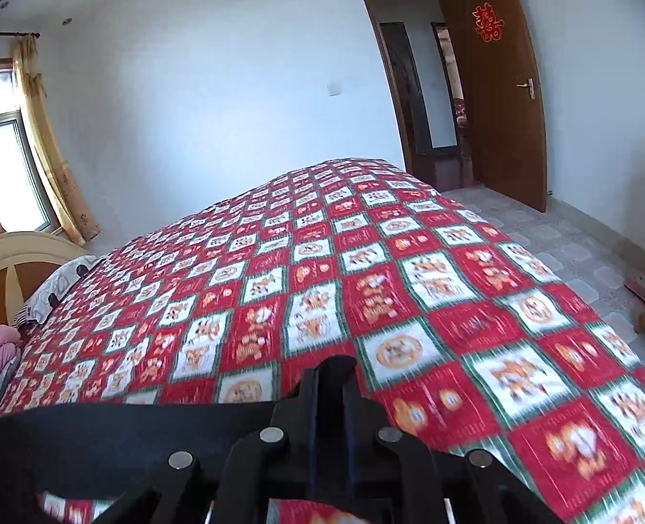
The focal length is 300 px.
(1) What is the direct line distance between point (503,175) and point (558,230)? (Unit: m)
Solution: 0.84
(2) Find a brown door and give the pixel.
Solution: (501,88)
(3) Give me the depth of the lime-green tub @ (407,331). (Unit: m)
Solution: Not in frame
